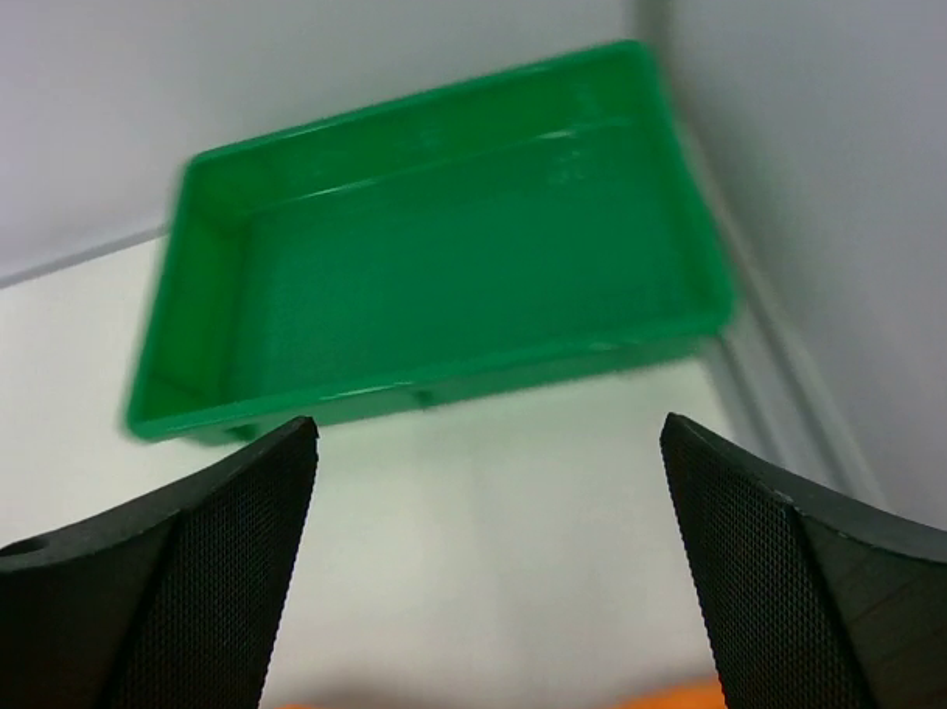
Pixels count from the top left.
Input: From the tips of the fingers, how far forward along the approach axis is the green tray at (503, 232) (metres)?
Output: 0.278
